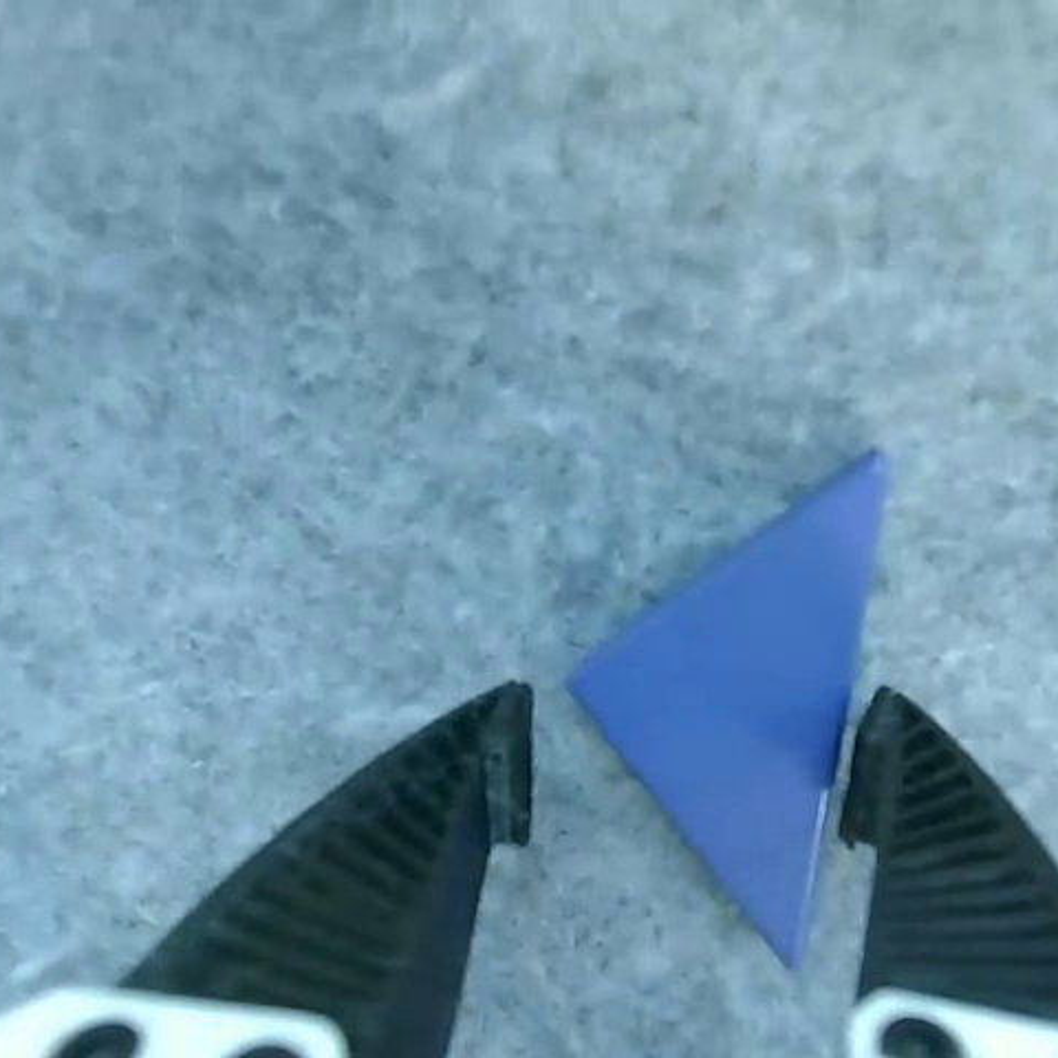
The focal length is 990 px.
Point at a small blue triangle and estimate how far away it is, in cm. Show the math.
Location: (721, 693)
Edge pixels: (584, 663), (846, 711)
Size in the image = √((846 - 584)² + (711 - 663)²) = 266 px
Actual size ≈ 3.1 cm
Distance = focal length × actual size / size in the image = 990 × 3.1 / 266 = 11.5 cm
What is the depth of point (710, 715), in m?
0.117
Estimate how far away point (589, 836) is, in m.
0.135
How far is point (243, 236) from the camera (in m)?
0.128
